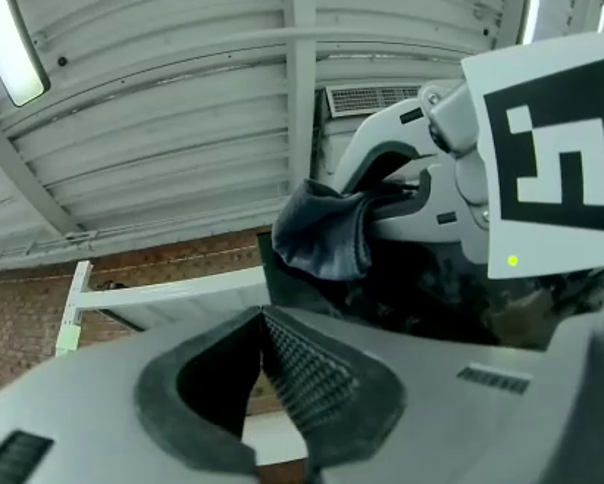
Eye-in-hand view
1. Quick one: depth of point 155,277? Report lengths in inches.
around 51.5 inches
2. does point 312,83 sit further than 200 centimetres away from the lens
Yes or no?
no
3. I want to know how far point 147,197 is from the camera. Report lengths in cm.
around 136.2 centimetres
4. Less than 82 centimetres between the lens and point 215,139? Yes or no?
no
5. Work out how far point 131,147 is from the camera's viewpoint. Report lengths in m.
around 1.029 metres
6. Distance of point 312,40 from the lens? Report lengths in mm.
around 757 millimetres
